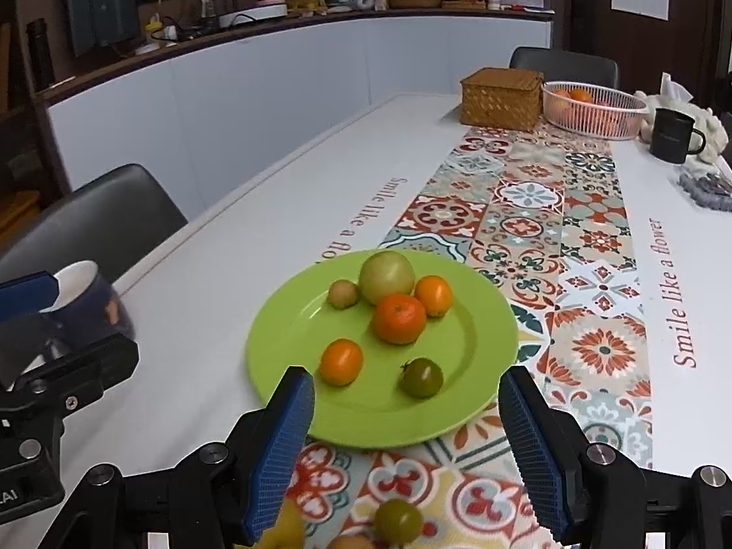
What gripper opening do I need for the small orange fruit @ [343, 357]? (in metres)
0.030 metres
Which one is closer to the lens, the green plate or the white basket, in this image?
the green plate
